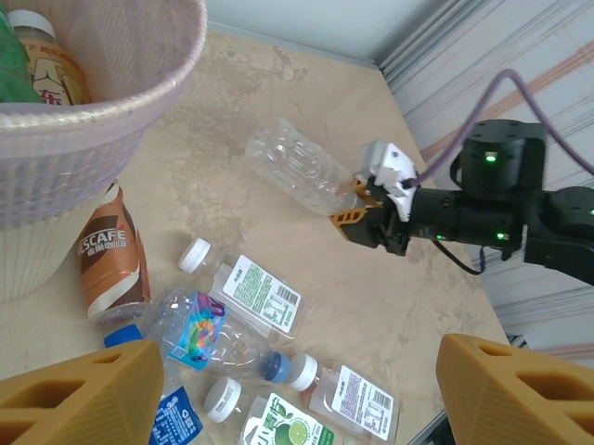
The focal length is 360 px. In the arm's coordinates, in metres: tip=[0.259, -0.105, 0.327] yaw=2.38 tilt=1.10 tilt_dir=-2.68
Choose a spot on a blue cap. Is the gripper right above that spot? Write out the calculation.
Blue cap: at (126, 334)
Going straight down, the gripper lands at: (96, 406)
Offset right in the image ≈ 0.005 m
Offset up in the image ≈ 0.057 m
Image right, in the arm's axes = (cos(yaw), sin(yaw)) = (cos(2.38), sin(2.38)) = (-0.724, 0.690)
Image up, in the arm's axes = (-sin(yaw), cos(yaw)) = (-0.690, -0.724)
Move = offset right × image right + offset up × image up = 0.005 × (-0.724, 0.690) + 0.057 × (-0.690, -0.724) = (-0.043, -0.038) m
Goal = tip + move = (0.259, -0.105) + (-0.043, -0.038) = (0.216, -0.143) m
Length of the move = √((-0.043)² + (-0.038)²) = 0.057 m
Lined up (within 0.02 m)? 0.057 ≥ 0.02, so no
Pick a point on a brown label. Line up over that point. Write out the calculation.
Brown label: at (57, 76)
Going straight down, the gripper lands at: (96, 406)
Offset right in the image ≈ -0.099 m
Offset up in the image ≈ 0.179 m
Image right, in the arm's axes = (cos(yaw), sin(yaw)) = (cos(2.38), sin(2.38)) = (-0.724, 0.690)
Image up, in the arm's axes = (-sin(yaw), cos(yaw)) = (-0.690, -0.724)
Move = offset right × image right + offset up × image up = -0.099 × (-0.724, 0.690) + 0.179 × (-0.690, -0.724) = (-0.052, -0.198) m
Goal = tip + move = (0.259, -0.105) + (-0.052, -0.198) = (0.207, -0.303) m
Length of the move = √((-0.052)² + (-0.198)²) = 0.205 m
Lined up already (within 0.02 m)? 0.205 ≥ 0.02, so no
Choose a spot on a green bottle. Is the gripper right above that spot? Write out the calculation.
Green bottle: at (15, 79)
Going straight down, the gripper lands at: (96, 406)
Offset right in the image ≈ -0.103 m
Offset up in the image ≈ 0.127 m
Image right, in the arm's axes = (cos(yaw), sin(yaw)) = (cos(2.38), sin(2.38)) = (-0.724, 0.690)
Image up, in the arm's axes = (-sin(yaw), cos(yaw)) = (-0.690, -0.724)
Move = offset right × image right + offset up × image up = -0.103 × (-0.724, 0.690) + 0.127 × (-0.690, -0.724) = (-0.013, -0.163) m
Goal = tip + move = (0.259, -0.105) + (-0.013, -0.163) = (0.246, -0.268) m
Length of the move = √((-0.013)² + (-0.163)²) = 0.164 m
Lined up (within 0.02 m)? 0.164 ≥ 0.02, so no
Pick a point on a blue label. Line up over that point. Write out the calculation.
Blue label: at (192, 351)
Going straight down, the gripper lands at: (96, 406)
Offset right in the image ≈ 0.063 m
Offset up in the image ≈ 0.048 m
Image right, in the arm's axes = (cos(yaw), sin(yaw)) = (cos(2.38), sin(2.38)) = (-0.724, 0.690)
Image up, in the arm's axes = (-sin(yaw), cos(yaw)) = (-0.690, -0.724)
Move = offset right × image right + offset up × image up = 0.063 × (-0.724, 0.690) + 0.048 × (-0.690, -0.724) = (-0.079, 0.009) m
Goal = tip + move = (0.259, -0.105) + (-0.079, 0.009) = (0.180, -0.096) m
Length of the move = √((-0.079)² + 0.009²) = 0.080 m
Lined up already (within 0.02 m)? 0.080 ≥ 0.02, so no
